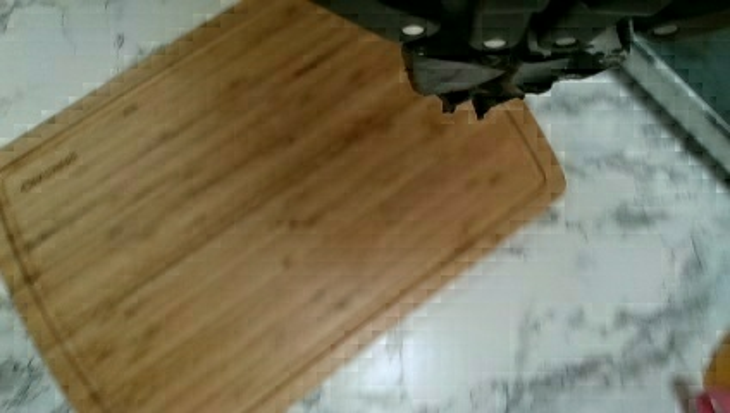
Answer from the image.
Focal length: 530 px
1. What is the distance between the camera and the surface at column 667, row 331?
Approximately 43.1 cm.
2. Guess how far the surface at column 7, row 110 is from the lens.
Approximately 44.2 cm.
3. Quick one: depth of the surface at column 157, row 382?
Approximately 39.1 cm.
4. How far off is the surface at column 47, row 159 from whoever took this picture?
Approximately 42.7 cm.
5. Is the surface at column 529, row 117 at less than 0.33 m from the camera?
No.
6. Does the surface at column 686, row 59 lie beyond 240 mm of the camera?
Yes.
